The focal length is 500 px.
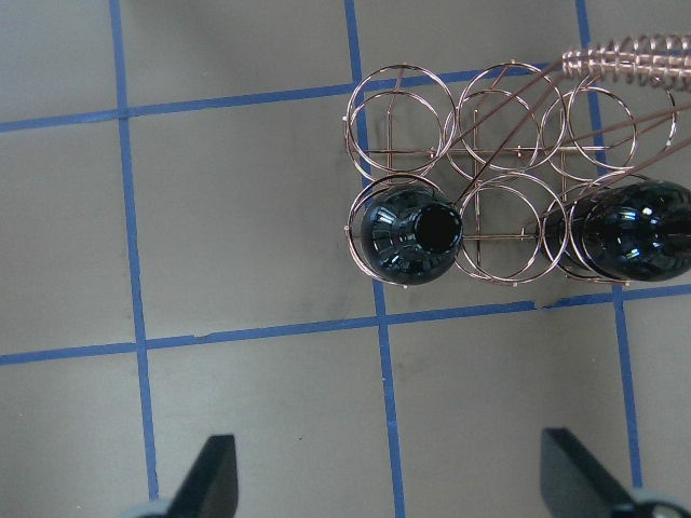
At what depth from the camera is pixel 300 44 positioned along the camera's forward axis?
511mm

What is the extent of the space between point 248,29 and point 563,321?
435mm

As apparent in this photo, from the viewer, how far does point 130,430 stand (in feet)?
1.65

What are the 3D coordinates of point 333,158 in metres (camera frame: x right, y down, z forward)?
(-0.019, -0.099, 0.508)

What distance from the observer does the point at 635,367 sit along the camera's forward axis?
0.50m

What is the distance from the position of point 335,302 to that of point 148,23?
0.35 metres

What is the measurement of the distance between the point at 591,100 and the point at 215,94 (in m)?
0.38

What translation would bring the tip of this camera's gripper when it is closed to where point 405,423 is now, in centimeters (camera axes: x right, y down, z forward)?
(4.3, 10.8, 33.9)

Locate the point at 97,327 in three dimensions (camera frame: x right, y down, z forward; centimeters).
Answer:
(-25.8, 7.3, 50.6)

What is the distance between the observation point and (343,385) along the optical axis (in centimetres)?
50.1

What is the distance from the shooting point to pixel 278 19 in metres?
0.51

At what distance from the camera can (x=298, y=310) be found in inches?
19.83

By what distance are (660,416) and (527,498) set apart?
0.511 feet

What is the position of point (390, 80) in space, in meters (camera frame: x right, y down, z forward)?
(0.039, -0.179, 0.510)

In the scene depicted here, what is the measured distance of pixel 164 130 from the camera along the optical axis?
0.51 meters

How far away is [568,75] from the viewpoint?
0.640 ft

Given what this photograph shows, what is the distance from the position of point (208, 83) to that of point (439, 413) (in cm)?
40.9

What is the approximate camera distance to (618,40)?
508mm

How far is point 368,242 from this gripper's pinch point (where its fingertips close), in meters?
0.20

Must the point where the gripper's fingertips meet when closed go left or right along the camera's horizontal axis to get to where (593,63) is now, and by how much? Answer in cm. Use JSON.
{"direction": "right", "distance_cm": 8.0}

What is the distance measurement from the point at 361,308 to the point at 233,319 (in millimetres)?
129

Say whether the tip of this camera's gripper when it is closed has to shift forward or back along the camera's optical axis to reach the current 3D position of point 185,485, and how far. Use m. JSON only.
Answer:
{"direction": "back", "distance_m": 0.043}
